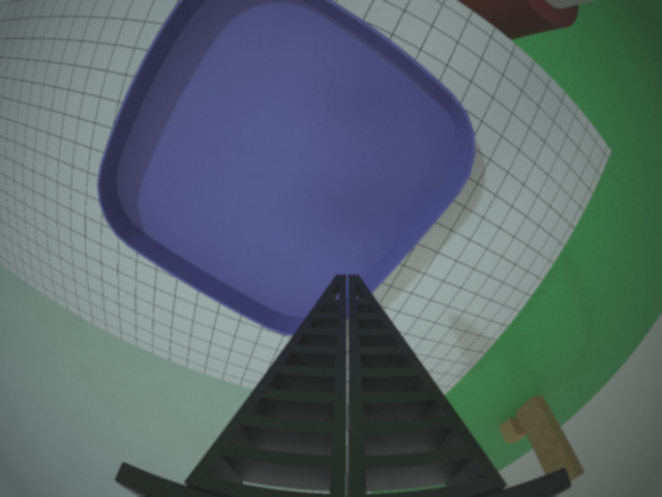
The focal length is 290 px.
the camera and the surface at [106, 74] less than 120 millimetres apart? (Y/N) N.
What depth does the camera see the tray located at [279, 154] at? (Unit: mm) Around 228 millimetres.
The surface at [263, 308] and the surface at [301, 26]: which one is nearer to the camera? The surface at [301, 26].
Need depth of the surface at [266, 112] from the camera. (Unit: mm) Around 212 millimetres.
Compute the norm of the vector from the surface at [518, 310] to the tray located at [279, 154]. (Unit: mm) Around 353 millimetres.
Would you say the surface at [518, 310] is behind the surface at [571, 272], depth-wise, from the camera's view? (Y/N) N.
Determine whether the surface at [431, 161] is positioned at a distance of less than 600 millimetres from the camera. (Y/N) Y.
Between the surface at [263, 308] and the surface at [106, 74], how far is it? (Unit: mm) Around 295 millimetres.
